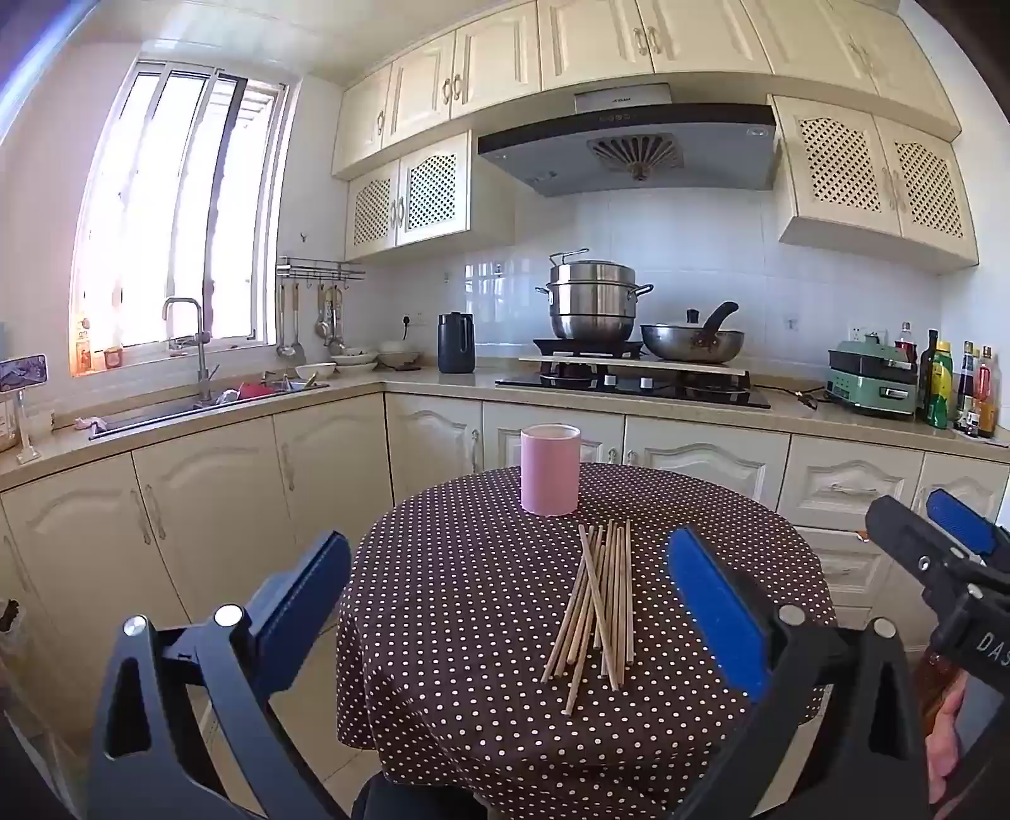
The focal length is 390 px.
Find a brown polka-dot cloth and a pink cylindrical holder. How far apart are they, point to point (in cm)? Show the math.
Brown polka-dot cloth: pixel (455, 605), depth ≈ 33.1 cm
Pink cylindrical holder: pixel (549, 468), depth ≈ 50.4 cm
Difference across the image ≈ 15.0 cm
Depth difference = 50.4 − 33.1 = 17.3 cm
Straight-line distance = √(difference across the image² + depth difference²) = √(15.0² + 17.3²) = 22.9 cm
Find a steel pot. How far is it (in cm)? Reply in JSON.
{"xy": [593, 303], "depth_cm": 107.8}
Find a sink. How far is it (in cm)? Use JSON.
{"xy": [209, 397], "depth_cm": 106.8}
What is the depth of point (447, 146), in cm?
125.8
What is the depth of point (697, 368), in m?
0.904
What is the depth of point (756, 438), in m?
0.745
